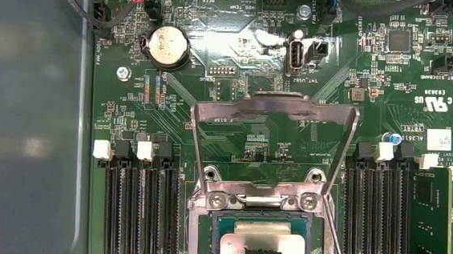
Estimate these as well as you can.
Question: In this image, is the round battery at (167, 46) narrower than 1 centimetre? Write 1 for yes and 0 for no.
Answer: 0

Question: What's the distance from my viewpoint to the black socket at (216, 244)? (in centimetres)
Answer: Maybe 16.2 centimetres.

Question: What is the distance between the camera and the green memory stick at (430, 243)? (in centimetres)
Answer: 14.6 centimetres, roughly.

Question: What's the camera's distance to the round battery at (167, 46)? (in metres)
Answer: The camera is 0.163 metres from the round battery at (167, 46).

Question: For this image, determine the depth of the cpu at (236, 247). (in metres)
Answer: 0.158 metres from the camera.

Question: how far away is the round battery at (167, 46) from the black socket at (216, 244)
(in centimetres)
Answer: 10.5 centimetres

